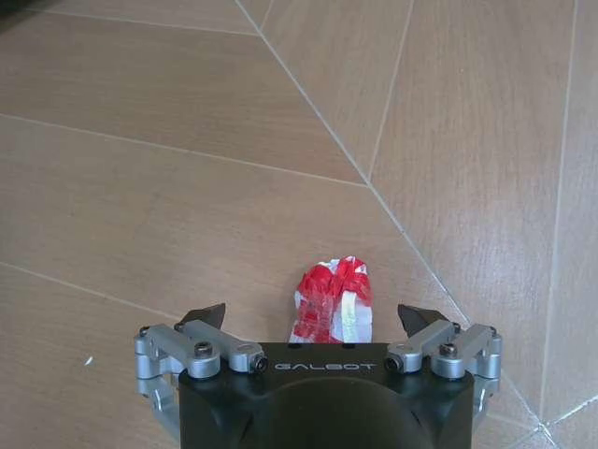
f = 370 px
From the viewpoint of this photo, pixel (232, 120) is 33.2cm away.
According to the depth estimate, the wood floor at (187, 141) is 33.2cm from the camera.
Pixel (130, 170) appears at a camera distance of 33.0cm.
